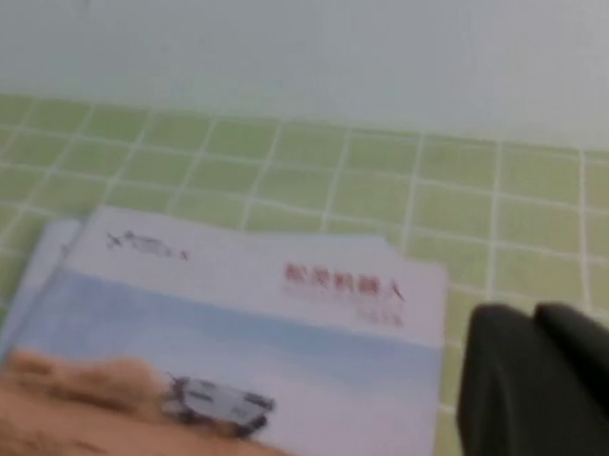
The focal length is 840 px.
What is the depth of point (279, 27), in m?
0.57
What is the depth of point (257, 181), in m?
0.56
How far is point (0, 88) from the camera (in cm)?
68.9
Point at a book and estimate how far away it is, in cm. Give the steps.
Location: (180, 338)
Endpoints: (18, 333), (442, 333)
Size in pixels = 442 − 18 = 424 px
Actual size ≈ 22.5 cm
Depth = focal length × actual size / size in pixels = 840 × 22.5 / 424 = 44.6 cm
